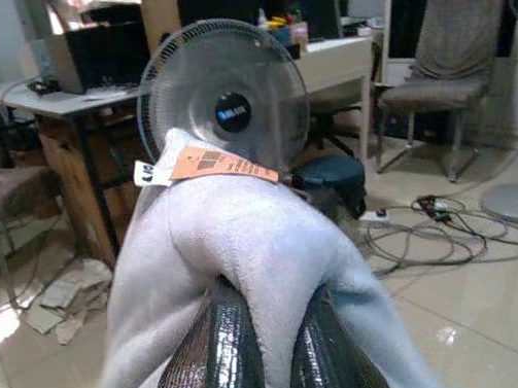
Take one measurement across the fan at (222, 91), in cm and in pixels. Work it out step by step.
True size ~ 41.0 cm
Edge pixels: (140, 86), (307, 98)
Size in the image = sqrt((307 - 140)**2 + (98 - 86)**2) = 167 px
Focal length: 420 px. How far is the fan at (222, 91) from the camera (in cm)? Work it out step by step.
Distance from the camera = focal length * true size / size in the image = 420 * 41.0 / 167 = 103.1 cm
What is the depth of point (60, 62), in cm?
123.7
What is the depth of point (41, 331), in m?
1.26
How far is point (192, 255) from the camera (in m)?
0.11
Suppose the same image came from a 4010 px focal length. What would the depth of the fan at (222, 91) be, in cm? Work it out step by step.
Distance from the camera = focal length * true size / size in the image = 4010 * 41.0 / 167 = 984.5 cm
